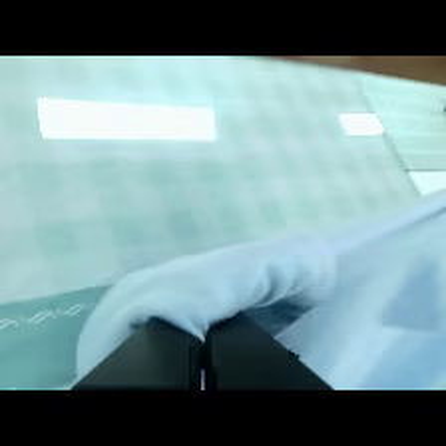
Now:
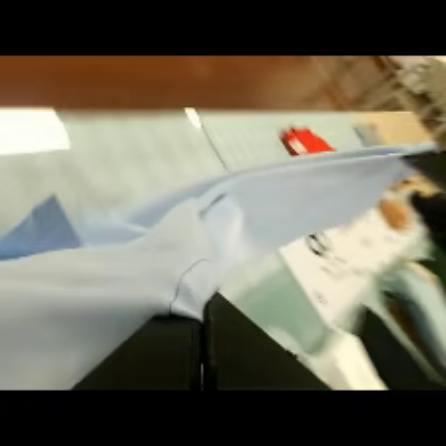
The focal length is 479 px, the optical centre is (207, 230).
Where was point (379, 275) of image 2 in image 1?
out of view
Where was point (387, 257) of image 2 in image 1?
out of view
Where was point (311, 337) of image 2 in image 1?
out of view
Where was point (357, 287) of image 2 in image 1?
out of view
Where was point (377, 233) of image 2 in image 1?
out of view
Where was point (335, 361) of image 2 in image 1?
out of view
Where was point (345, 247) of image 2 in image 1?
out of view
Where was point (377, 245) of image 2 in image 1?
out of view
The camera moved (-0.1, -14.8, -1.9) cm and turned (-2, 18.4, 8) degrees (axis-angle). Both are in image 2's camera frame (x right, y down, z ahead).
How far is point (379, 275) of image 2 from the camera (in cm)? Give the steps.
In image 1: out of view, so can't triangulate
Estimated depth ≈ 125.4 cm
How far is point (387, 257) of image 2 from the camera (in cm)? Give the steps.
In image 1: out of view, so can't triangulate
Estimated depth ≈ 134.2 cm
